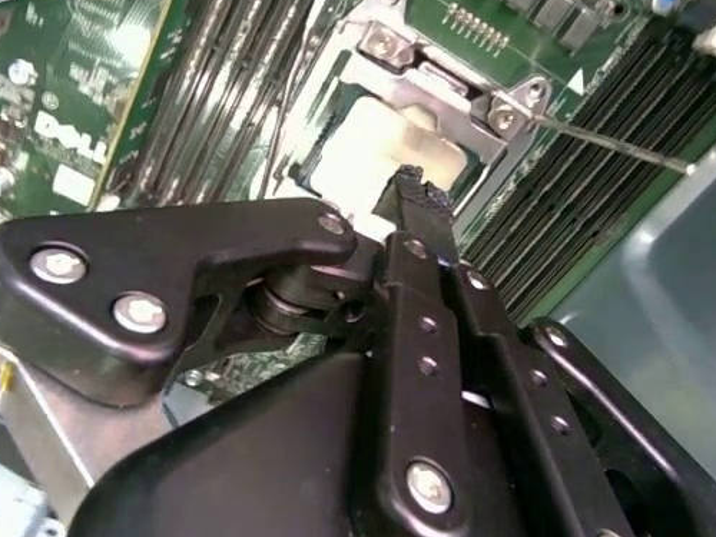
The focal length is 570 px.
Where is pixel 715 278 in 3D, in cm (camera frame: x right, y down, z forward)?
(11.0, 0.3, 17.1)

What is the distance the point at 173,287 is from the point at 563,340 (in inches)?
3.15

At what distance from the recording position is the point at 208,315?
9.6 cm

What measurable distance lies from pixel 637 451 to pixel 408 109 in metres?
0.121

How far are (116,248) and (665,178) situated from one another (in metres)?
0.186

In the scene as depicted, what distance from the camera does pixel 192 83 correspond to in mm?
182

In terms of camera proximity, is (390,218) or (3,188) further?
(3,188)

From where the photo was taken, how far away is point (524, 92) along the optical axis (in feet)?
0.596

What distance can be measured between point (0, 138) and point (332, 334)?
16.0 centimetres

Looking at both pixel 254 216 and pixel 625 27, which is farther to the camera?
pixel 625 27

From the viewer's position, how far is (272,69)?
0.180m

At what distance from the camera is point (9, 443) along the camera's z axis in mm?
78

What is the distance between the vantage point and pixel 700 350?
163mm

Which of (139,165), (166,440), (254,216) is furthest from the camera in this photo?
(139,165)

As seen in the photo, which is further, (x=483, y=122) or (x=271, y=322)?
(x=483, y=122)

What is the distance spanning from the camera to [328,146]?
18.8 cm

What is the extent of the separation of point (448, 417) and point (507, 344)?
0.030 metres

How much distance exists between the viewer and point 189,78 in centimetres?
18.1

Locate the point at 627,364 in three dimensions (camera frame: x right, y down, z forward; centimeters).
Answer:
(8.8, 3.1, 18.4)

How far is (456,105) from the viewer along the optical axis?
0.587ft

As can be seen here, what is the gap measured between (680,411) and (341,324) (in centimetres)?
10.9

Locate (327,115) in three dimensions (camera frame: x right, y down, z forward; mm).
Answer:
(-10, -51, 187)

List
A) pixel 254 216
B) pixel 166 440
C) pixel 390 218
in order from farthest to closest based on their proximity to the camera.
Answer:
pixel 390 218 → pixel 254 216 → pixel 166 440
